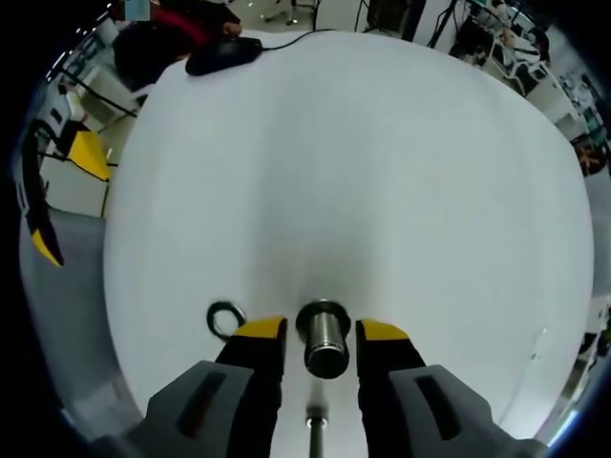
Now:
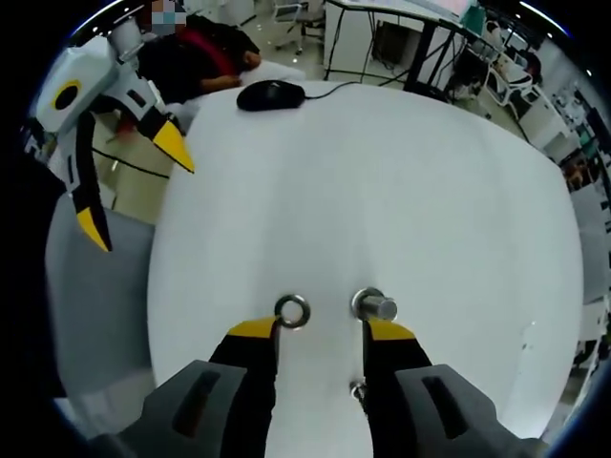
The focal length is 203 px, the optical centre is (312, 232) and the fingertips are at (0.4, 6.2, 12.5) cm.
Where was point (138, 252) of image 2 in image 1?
[95, 250]
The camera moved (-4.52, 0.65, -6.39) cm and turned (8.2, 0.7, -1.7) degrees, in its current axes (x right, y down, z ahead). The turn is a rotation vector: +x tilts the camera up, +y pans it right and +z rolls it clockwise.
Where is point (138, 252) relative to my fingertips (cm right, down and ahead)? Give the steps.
Match in image 1: (95, 250)
Lens distortion: too large to triangulate
Estimated depth ≈ 20.0 cm
Right of the camera ≈ -23.7 cm
Down from the camera ≈ 2.7 cm
From the fingertips = (right, down, depth) - fingertips = (-23.7, 2.7, 20.0) - (0.4, 6.2, 12.5) = (-24.1, -3.5, 7.5) cm
Is that point where the fingertips would close? no
